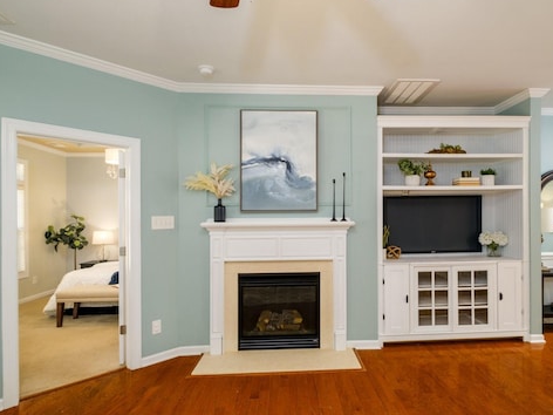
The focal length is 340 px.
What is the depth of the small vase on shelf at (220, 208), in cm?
329.9
